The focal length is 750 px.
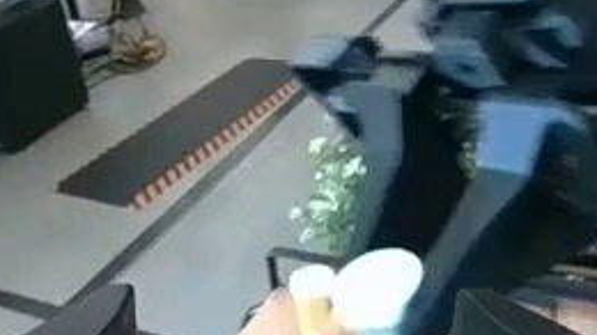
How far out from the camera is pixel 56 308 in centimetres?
223.7

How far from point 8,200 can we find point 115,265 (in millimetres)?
782

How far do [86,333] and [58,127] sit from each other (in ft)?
11.902

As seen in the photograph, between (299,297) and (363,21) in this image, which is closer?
(299,297)

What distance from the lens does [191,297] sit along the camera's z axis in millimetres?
2204

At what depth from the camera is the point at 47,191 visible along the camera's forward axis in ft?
9.677

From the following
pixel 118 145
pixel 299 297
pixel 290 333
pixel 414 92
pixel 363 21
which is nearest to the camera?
pixel 414 92

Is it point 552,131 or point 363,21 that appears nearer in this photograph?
point 552,131

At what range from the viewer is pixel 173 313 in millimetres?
2147

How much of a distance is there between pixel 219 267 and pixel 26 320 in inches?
24.08

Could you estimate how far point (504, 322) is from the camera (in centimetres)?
9.3

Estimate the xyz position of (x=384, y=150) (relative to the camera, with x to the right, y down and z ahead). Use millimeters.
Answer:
(30, -6, 270)

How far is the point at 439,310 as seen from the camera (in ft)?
0.741

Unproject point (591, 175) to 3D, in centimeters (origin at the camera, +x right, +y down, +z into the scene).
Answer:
(8.7, 0.3, 23.0)

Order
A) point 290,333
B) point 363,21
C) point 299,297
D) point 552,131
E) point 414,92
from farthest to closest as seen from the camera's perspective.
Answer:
point 363,21 > point 290,333 > point 299,297 > point 414,92 > point 552,131

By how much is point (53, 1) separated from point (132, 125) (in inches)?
27.51

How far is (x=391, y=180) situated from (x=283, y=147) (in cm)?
274.3

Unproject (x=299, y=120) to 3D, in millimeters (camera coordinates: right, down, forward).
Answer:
(-3, -199, 3210)

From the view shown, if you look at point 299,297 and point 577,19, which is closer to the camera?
point 577,19

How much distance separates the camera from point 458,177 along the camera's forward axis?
29.6cm

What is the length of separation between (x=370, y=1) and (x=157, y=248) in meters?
2.591

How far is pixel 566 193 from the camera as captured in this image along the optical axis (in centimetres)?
23.3

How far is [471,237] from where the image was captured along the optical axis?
22.2 cm
